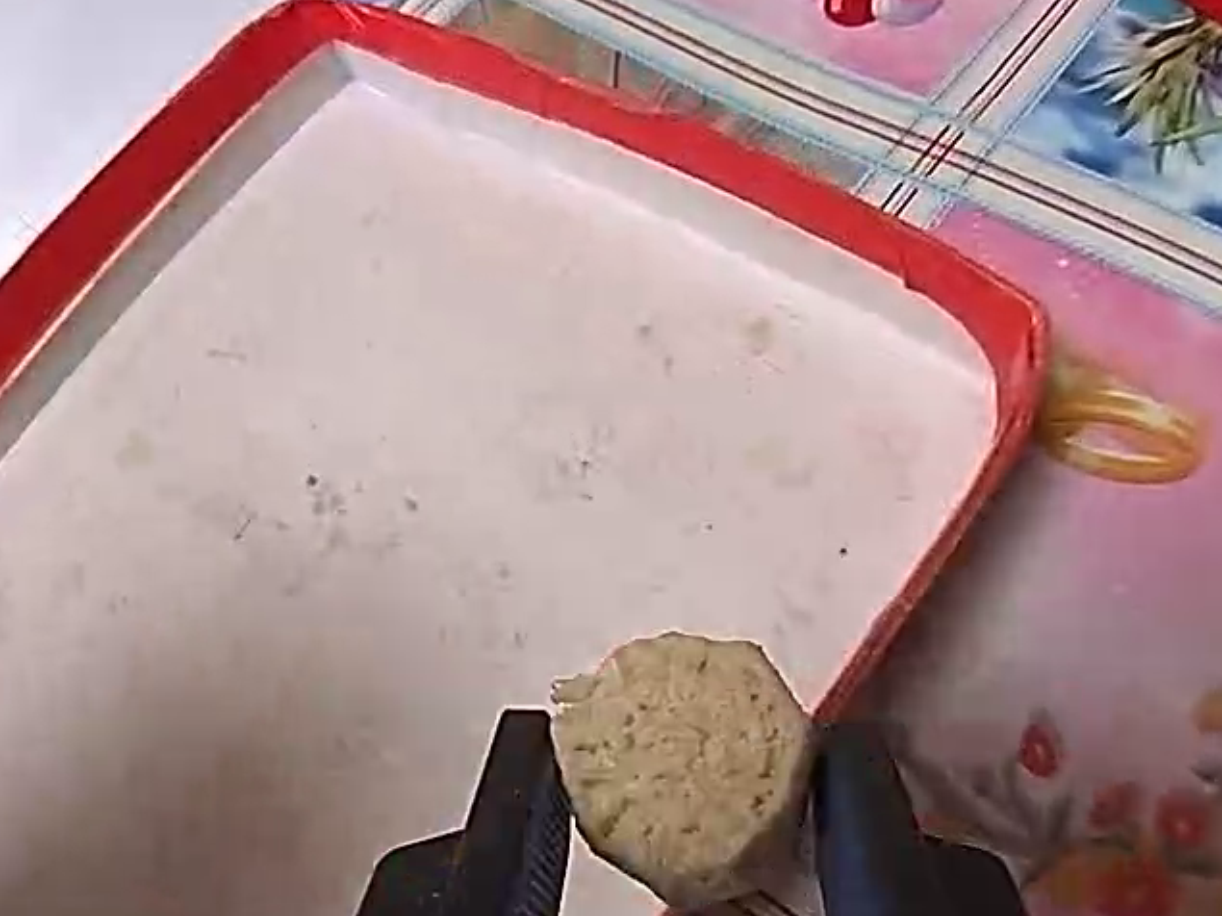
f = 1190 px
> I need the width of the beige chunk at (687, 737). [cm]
2.4
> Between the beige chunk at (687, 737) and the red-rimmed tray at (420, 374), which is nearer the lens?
beige chunk
